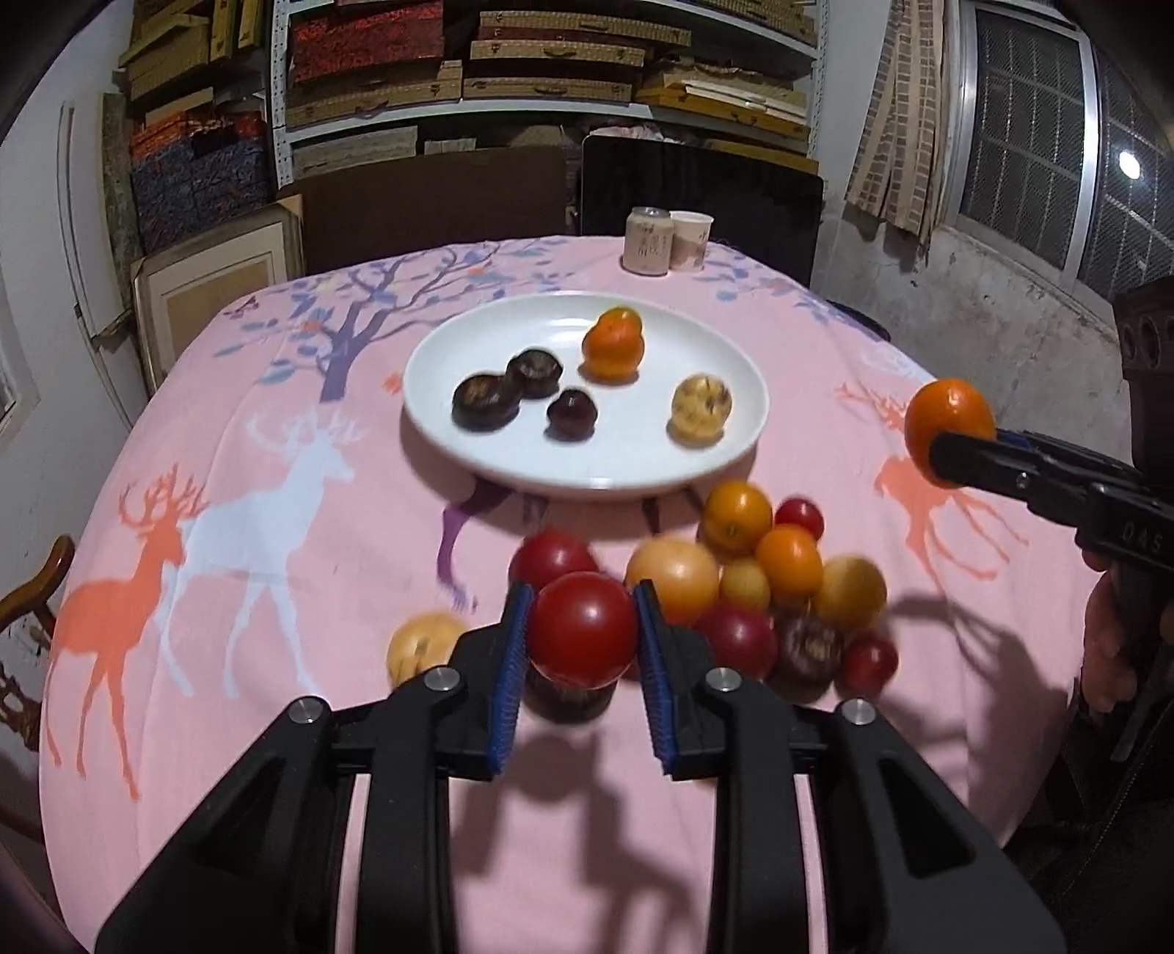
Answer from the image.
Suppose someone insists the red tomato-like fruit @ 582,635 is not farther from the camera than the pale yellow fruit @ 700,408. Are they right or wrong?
right
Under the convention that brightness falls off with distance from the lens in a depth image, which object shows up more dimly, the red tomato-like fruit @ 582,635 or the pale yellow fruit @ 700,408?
the pale yellow fruit
